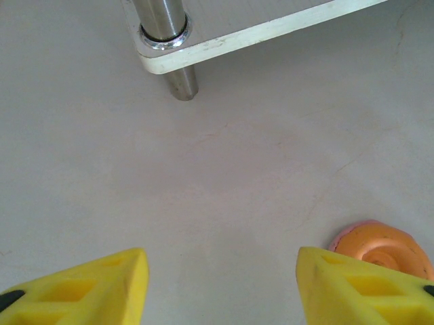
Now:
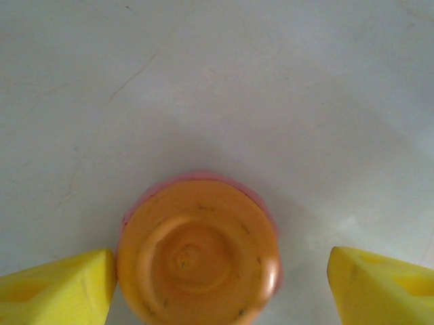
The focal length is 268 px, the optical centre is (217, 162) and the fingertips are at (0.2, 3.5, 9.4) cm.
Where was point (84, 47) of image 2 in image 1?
[323, 145]
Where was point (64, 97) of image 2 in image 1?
[311, 168]
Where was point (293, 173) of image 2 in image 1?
out of view
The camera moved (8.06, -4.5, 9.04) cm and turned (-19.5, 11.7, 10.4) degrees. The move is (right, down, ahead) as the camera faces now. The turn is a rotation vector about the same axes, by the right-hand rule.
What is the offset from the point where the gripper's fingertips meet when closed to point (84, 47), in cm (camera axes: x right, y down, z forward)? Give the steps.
In image 1: (323, 145)
Lens distortion: small
With the camera's turn undone = (323, 145) rotated by (19.5, -11.7, -10.4) degrees = (257, 36)
Parallax in x = 257 - 84 = 173 px
Pixels from centre = 257 - 217 = 40 px
Depth = (focal length * move right - pixels from centre * move ahead) / parallax = (268 * 8.06 - 40 * 9.04) / 173 = (2160.08 - 361.6) / 173 = 1798.48 / 173 = 10.4 cm
Right of the camera = (x - centre x) * depth / focal length = (84 - 217) * 10.4 / 268 = -5.2 cm
Down from the camera = (y - centre y) * depth / focal length = (47 - 162) * 10.4 / 268 = -4.5 cm
From the fingertips = (right, down, depth) - fingertips = (-5.2, -4.5, 10.4) - (0.2, 3.5, 9.4) = (-5.4, -8.0, 1.0) cm
Between the fingers? no
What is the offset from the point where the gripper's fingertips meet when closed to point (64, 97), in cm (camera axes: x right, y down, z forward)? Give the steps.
In image 1: (311, 168)
Lens distortion: small
With the camera's turn undone = (311, 168) rotated by (19.5, -11.7, -10.4) degrees = (248, 63)
Parallax in x = 248 - 64 = 184 px
Pixels from centre = 248 - 217 = 31 px
Depth = (focal length * move right - pixels from centre * move ahead) / parallax = (268 * 8.06 - 31 * 9.04) / 184 = (2160.08 - 280.24) / 184 = 1879.84 / 184 = 10.2 cm
Right of the camera = (x - centre x) * depth / focal length = (64 - 217) * 10.2 / 268 = -5.8 cm
Down from the camera = (y - centre y) * depth / focal length = (97 - 162) * 10.2 / 268 = -2.5 cm
From the fingertips = (right, down, depth) - fingertips = (-5.8, -2.5, 10.2) - (0.2, 3.5, 9.4) = (-6.0, -6.0, 0.8) cm
Between the fingers? no
